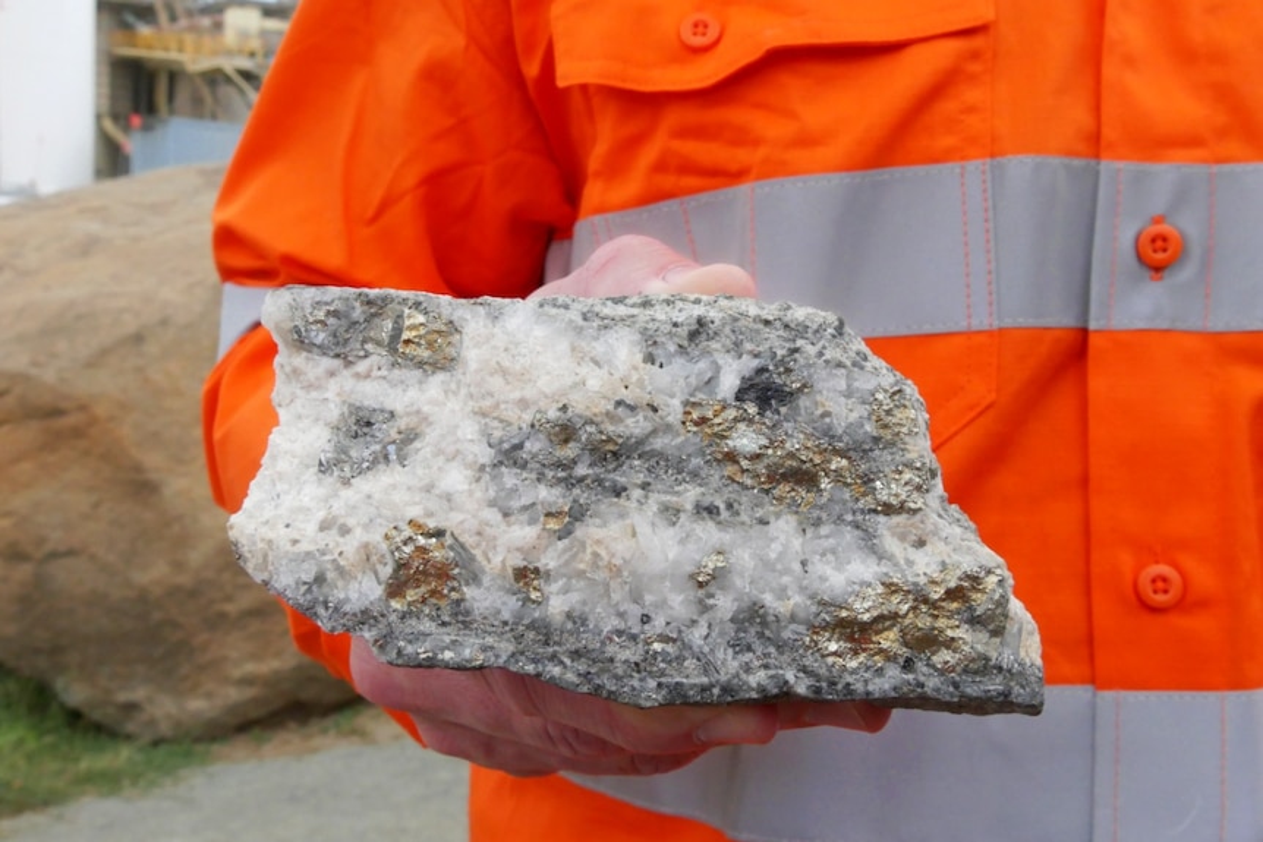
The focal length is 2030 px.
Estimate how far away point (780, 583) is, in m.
0.411
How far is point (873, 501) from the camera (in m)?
0.418
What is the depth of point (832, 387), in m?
0.420
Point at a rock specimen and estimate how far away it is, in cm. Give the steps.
Pixel: (629, 504)
Edge pixels: (277, 434), (1010, 586)
Size in the image = sqrt((1010 - 277)^2 + (586 - 434)^2) = 749 px
Physical size: about 15.3 cm
Depth = focal length * physical size / size in the image = 2030 * 15.3 / 749 = 41.5 cm
